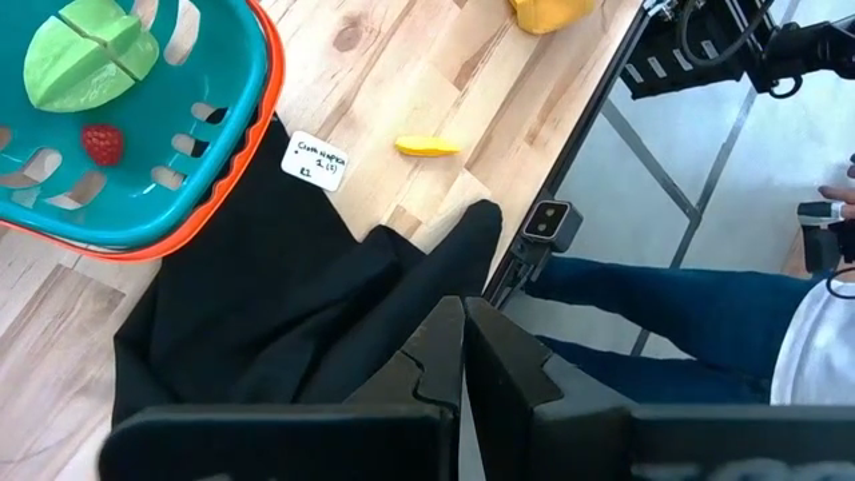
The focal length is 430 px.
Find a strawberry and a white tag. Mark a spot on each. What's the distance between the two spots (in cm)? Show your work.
Strawberry: pixel (102, 138), depth ≈ 27.7 cm
White tag: pixel (315, 161), depth ≈ 35.8 cm
Difference across the image ≈ 11.8 cm
Depth difference = 35.8 − 27.7 = 8.1 cm
Total distance = √(difference across the image² + depth difference²) = √(11.8² + 8.1²) = 14.3 cm
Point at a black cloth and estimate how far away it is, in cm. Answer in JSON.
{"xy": [281, 307], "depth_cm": 34.1}
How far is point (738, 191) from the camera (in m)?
2.389
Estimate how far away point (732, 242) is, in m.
2.403
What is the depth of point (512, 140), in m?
0.461
